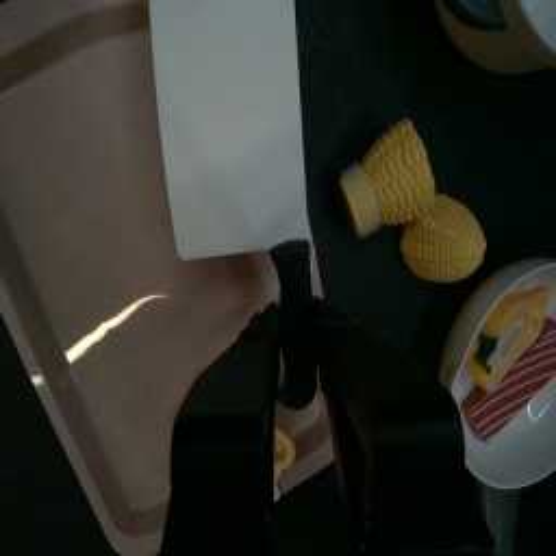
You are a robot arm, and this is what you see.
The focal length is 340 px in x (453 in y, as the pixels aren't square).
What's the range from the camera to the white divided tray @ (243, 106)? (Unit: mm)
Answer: No white divided tray in this image
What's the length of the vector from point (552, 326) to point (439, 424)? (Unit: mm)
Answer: ~210 millimeters
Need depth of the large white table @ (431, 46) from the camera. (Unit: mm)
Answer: Not in this picture
